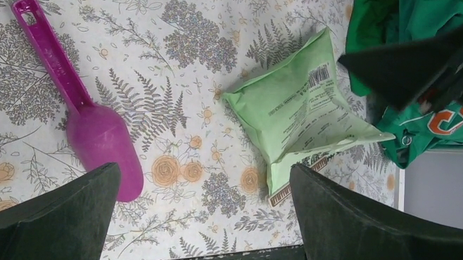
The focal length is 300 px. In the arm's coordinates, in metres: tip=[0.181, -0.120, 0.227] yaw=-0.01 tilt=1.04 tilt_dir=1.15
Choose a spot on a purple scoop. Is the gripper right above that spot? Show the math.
Purple scoop: at (99, 140)
Going straight down, the gripper lands at: (102, 155)
Gap right in the picture ≈ -0.004 m
Gap up in the picture ≈ 0.015 m
Picture right, in the arm's axes = (cos(yaw), sin(yaw)) = (cos(-0.01), sin(-0.01)) = (1.000, -0.010)
Picture up, in the arm's axes = (-sin(yaw), cos(yaw)) = (0.010, 1.000)
Move = gap right × picture right + gap up × picture up = -0.004 × (1.000, -0.010) + 0.015 × (0.010, 1.000) = (-0.004, 0.015) m
New position = tip + move = (0.181, -0.120) + (-0.004, 0.015) = (0.177, -0.105) m
Distance to move = √((-0.004)² + 0.015²) = 0.016 m
Lined up (within 0.02 m)? 0.016 < 0.02, so yes
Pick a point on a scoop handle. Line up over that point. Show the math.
Scoop handle: at (39, 32)
Going straight down, the gripper lands at: (102, 155)
Gap right in the picture ≈ -0.057 m
Gap up in the picture ≈ 0.118 m
Picture right, in the arm's axes = (cos(yaw), sin(yaw)) = (cos(-0.01), sin(-0.01)) = (1.000, -0.010)
Picture up, in the arm's axes = (-sin(yaw), cos(yaw)) = (0.010, 1.000)
Move = gap right × picture right + gap up × picture up = -0.057 × (1.000, -0.010) + 0.118 × (0.010, 1.000) = (-0.056, 0.119) m
New position = tip + move = (0.181, -0.120) + (-0.056, 0.119) = (0.125, -0.001) m
Distance to move = √((-0.056)² + 0.119²) = 0.132 m
Lined up before the move (within 0.02 m)? 0.132 ≥ 0.02, so no
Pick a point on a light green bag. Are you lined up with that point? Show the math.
Light green bag: at (300, 122)
Going straight down, the gripper lands at: (102, 155)
Gap right in the picture ≈ 0.308 m
Gap up in the picture ≈ 0.045 m
Picture right, in the arm's axes = (cos(yaw), sin(yaw)) = (cos(-0.01), sin(-0.01)) = (1.000, -0.010)
Picture up, in the arm's axes = (-sin(yaw), cos(yaw)) = (0.010, 1.000)
Move = gap right × picture right + gap up × picture up = 0.308 × (1.000, -0.010) + 0.045 × (0.010, 1.000) = (0.308, 0.042) m
New position = tip + move = (0.181, -0.120) + (0.308, 0.042) = (0.489, -0.078) m
Distance to move = √(0.308² + 0.042²) = 0.311 m
Lined up (within 0.02 m)? 0.311 ≥ 0.02, so no
